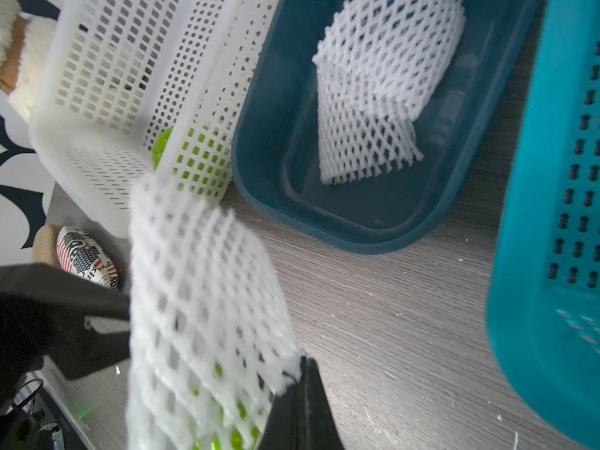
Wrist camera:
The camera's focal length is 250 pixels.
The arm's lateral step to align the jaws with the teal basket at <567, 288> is 6 inches right.
